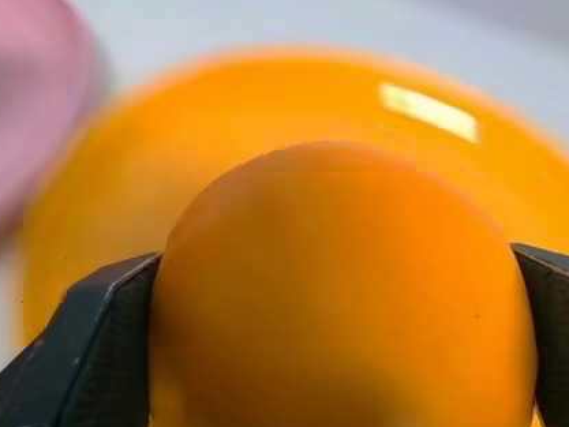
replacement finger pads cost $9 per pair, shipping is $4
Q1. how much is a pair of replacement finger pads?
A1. $9 per pair

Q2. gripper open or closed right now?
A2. open, at least partly

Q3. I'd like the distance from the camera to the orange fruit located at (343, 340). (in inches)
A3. about 2.8 in

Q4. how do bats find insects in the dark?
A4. Most insect-eating bats use echolocation, making high-pitched calls and listening for the echoes.

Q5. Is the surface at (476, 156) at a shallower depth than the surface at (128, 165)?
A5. no

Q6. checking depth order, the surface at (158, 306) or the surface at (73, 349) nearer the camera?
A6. the surface at (73, 349)

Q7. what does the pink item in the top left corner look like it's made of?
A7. probably plastic

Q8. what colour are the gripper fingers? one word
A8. black

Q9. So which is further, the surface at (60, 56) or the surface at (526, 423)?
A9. the surface at (60, 56)

